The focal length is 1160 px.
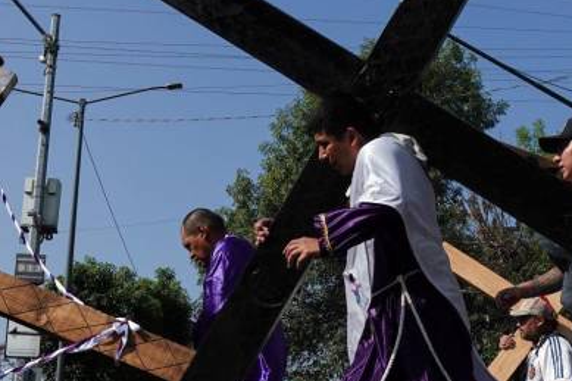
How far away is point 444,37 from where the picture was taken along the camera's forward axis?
12.3ft

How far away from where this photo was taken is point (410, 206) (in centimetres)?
424

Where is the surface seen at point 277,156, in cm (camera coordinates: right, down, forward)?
(-19, -79, 2740)

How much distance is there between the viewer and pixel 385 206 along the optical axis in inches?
163

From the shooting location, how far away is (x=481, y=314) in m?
24.2

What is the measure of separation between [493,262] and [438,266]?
1972 cm

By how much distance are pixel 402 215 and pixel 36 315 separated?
13.9 ft

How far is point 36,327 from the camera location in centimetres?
780

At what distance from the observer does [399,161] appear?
4.21 meters

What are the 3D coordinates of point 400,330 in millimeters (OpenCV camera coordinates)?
(430, 524, 4303)

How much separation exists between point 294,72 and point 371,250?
91 cm

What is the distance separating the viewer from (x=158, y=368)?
25.5 feet

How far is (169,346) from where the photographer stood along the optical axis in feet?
25.6

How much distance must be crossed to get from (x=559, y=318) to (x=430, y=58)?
4.71 m

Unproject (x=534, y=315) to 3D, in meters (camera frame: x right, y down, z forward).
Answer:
(1.66, 0.84, 7.60)

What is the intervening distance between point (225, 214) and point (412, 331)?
76.4 feet

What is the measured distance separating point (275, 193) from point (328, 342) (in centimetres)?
364

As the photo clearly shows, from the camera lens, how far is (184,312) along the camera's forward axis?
35.1m
